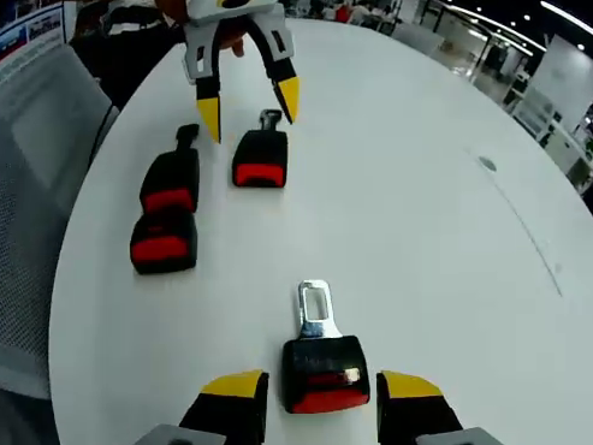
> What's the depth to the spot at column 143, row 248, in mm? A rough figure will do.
Roughly 161mm
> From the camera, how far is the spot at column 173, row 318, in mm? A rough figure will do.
Roughly 162mm
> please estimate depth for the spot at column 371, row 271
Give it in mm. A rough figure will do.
Roughly 203mm
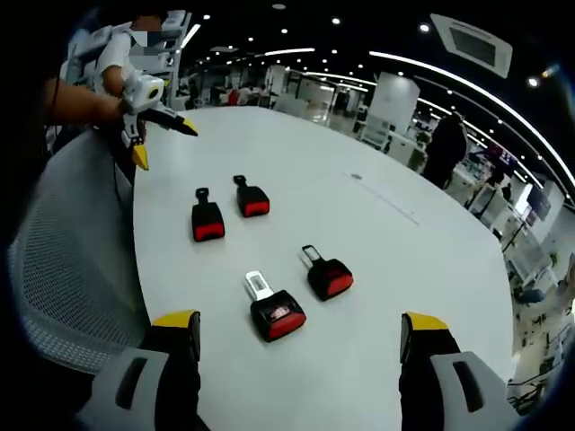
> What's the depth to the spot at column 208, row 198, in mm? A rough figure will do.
Roughly 360mm
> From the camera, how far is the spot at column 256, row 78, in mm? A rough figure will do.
Roughly 5025mm
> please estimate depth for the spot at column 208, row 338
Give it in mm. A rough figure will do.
Roughly 169mm
